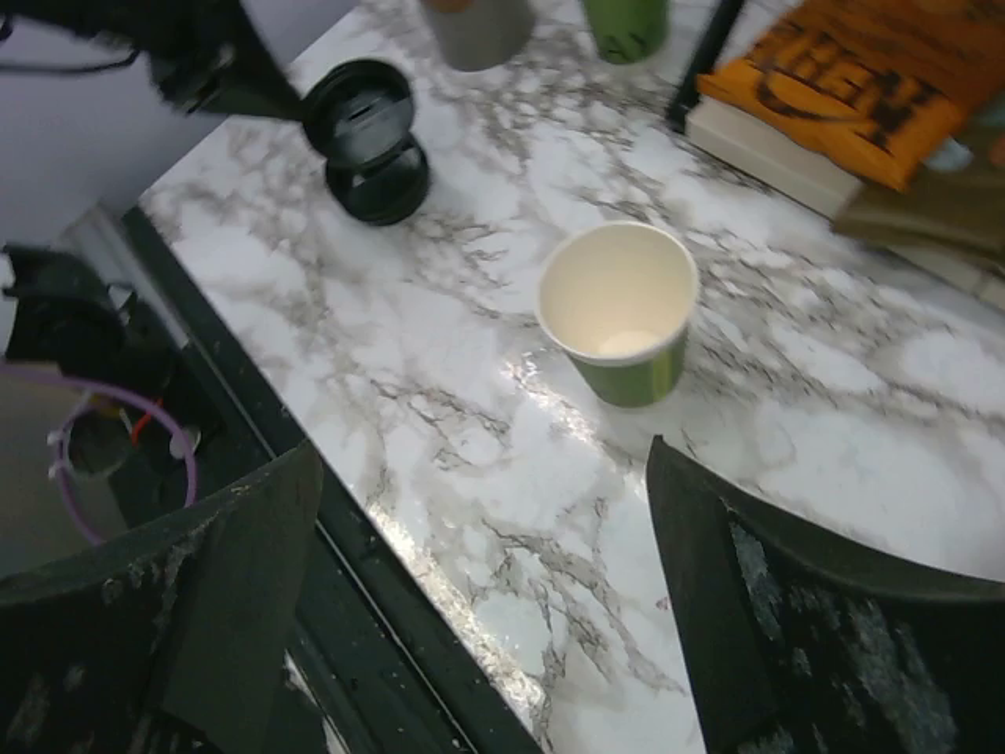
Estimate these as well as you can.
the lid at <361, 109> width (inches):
3.3
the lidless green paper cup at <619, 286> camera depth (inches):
14.1
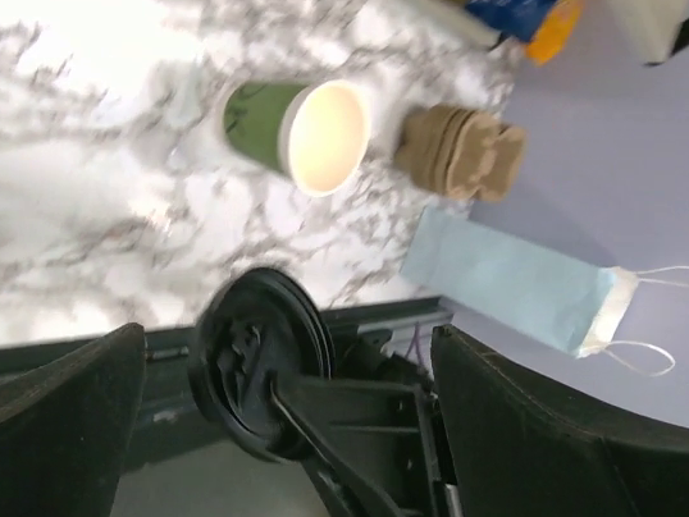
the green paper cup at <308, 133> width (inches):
3.0
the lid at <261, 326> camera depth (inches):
9.4
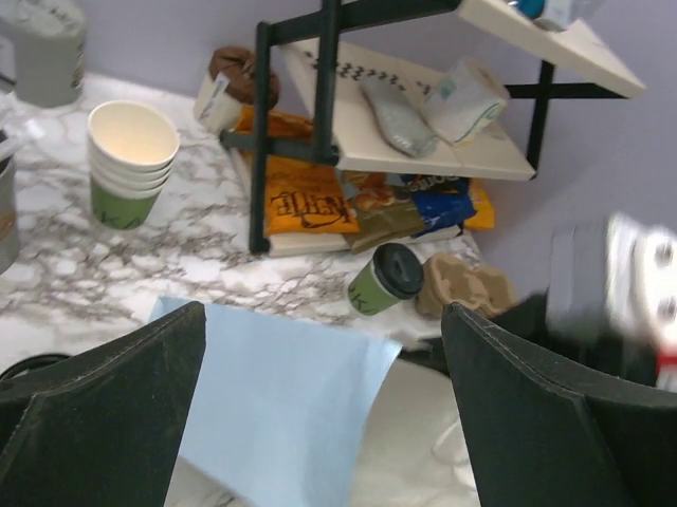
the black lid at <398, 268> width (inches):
3.5
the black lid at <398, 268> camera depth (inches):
23.6
